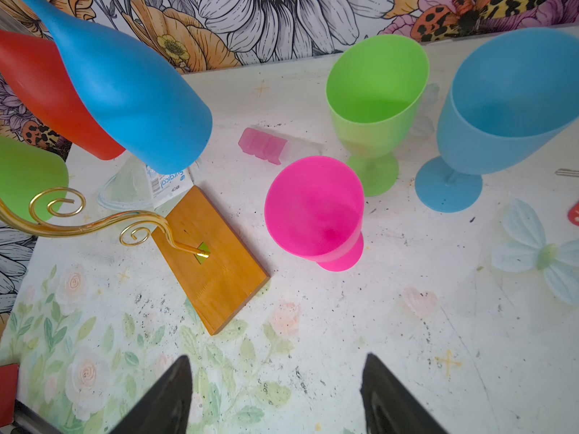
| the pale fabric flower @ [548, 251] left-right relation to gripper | right |
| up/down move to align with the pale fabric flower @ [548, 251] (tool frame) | 2.2 inches down |
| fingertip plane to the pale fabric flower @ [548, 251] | 6.8 inches |
